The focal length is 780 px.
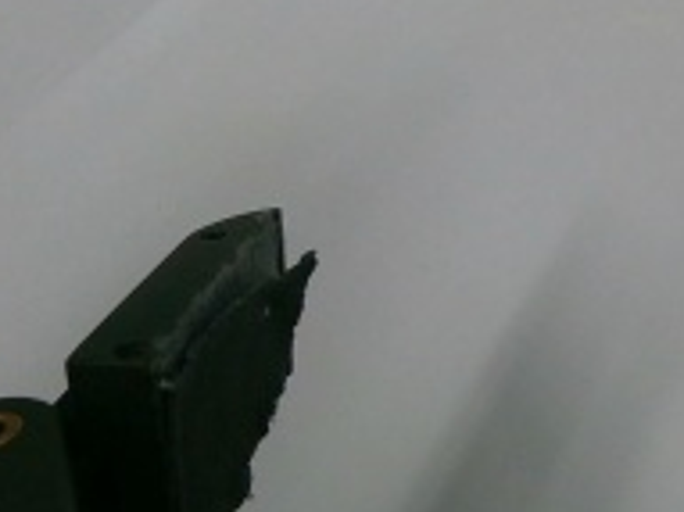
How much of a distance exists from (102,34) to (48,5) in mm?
19

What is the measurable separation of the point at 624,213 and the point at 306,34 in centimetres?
10.0

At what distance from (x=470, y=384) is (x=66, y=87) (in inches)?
5.02

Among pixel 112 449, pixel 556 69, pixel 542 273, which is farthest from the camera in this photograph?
pixel 556 69

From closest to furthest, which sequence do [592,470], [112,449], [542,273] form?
[112,449]
[592,470]
[542,273]

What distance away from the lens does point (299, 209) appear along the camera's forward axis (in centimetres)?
19.2

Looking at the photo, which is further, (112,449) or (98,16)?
(98,16)

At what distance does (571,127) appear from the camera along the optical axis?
19.9cm

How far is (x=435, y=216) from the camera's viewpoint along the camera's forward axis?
0.19 metres

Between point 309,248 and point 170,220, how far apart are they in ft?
0.11

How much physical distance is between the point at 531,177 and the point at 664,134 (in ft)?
0.13

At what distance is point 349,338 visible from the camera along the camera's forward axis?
0.577 ft

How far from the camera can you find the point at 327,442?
16.6 cm

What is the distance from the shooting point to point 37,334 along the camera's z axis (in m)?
0.18

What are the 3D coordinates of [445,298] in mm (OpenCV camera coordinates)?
(24, 10, 179)

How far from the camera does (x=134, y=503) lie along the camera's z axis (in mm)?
74

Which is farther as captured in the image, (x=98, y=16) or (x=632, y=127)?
(x=98, y=16)

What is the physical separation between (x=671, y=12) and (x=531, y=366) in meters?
0.12

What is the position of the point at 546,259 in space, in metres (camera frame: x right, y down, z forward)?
(0.049, 0.001, 0.182)

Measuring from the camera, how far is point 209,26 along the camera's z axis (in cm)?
21.9

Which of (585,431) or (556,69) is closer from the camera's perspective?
(585,431)

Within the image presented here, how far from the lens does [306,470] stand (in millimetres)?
163

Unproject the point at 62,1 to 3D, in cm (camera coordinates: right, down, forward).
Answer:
(-7.5, -7.0, 22.5)
